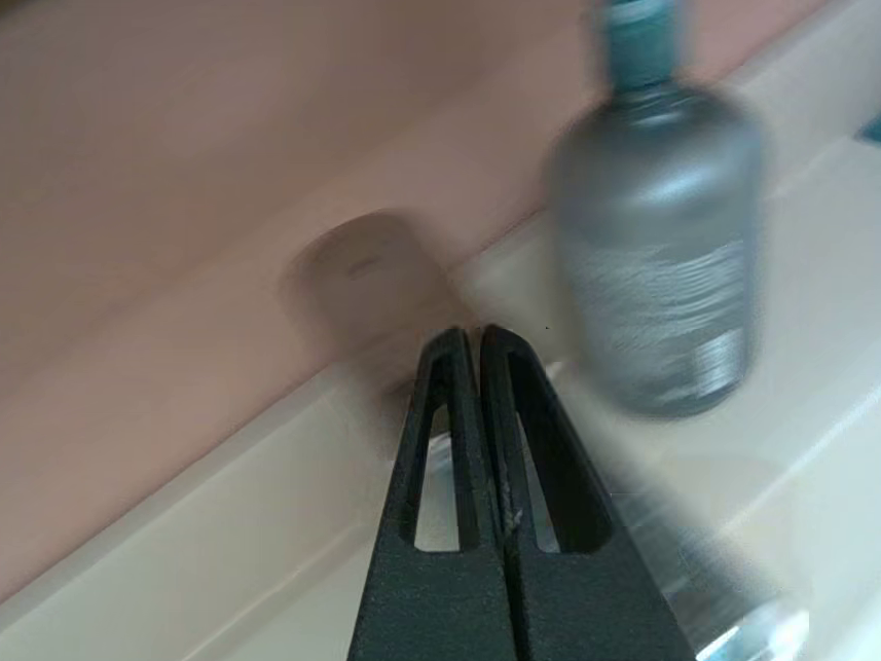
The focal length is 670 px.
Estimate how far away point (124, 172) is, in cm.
21.6
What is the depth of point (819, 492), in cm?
28.7
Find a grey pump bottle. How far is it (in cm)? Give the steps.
Position in the image: (654, 168)
Edges: (549, 203), (760, 211)
Apparent size = sqrt((760 - 549)^2 + (211 - 203)^2) = 211 px
Physical size ≈ 7.2 cm
Depth = focal length * physical size / apparent size = 670 * 7.2 / 211 = 22.9 cm
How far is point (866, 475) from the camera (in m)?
0.296
